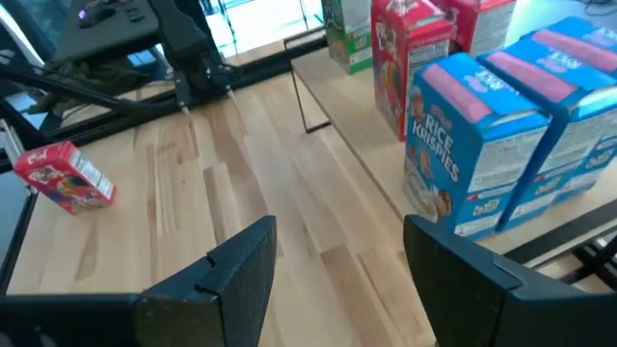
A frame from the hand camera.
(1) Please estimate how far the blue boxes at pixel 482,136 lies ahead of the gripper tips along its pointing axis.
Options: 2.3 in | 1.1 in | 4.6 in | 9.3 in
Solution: 2.3 in
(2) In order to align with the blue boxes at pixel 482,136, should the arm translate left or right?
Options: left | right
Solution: right
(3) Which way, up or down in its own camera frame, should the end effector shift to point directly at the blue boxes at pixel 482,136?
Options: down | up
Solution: up
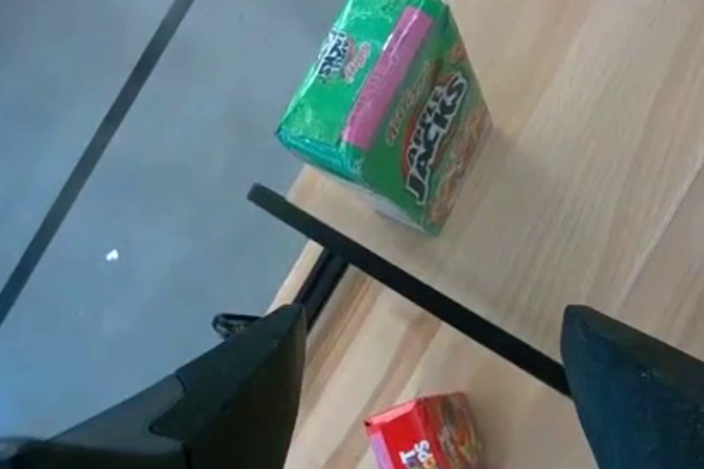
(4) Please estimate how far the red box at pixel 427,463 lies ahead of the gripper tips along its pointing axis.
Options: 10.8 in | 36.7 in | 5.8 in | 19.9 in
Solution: 5.8 in
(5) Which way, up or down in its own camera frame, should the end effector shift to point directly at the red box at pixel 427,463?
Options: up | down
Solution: down
